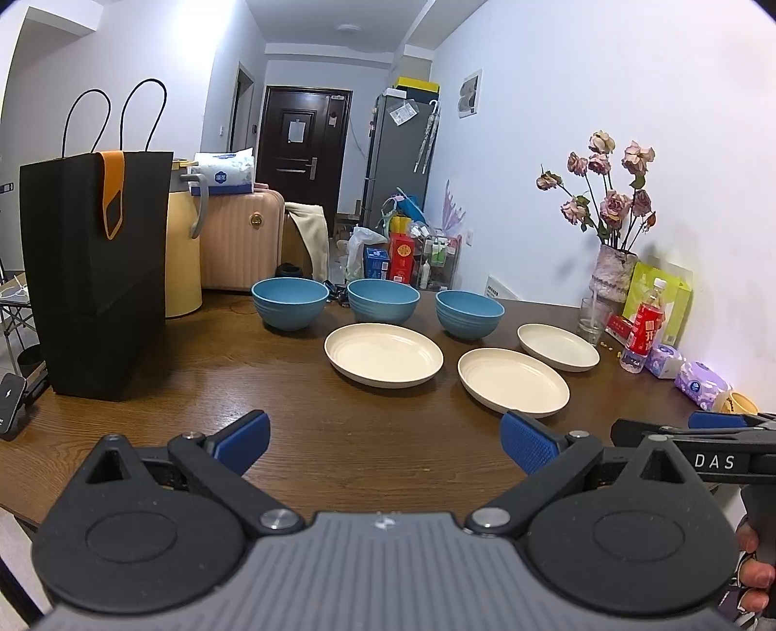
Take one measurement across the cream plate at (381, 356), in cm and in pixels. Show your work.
Actual size ≈ 19.9 cm
Edges: (325, 348), (442, 363)
Apparent size = √((442 − 325)² + (363 − 348)²) = 118 px
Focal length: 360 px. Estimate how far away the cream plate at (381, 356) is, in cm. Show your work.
Distance from the camera = focal length × actual size / apparent size = 360 × 19.9 / 118 = 60.7 cm
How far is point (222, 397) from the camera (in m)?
0.46
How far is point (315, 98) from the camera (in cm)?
429.7
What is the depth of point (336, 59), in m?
4.01
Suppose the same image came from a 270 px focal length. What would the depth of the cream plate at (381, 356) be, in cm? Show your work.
Distance from the camera = focal length × actual size / apparent size = 270 × 19.9 / 118 = 45.5 cm
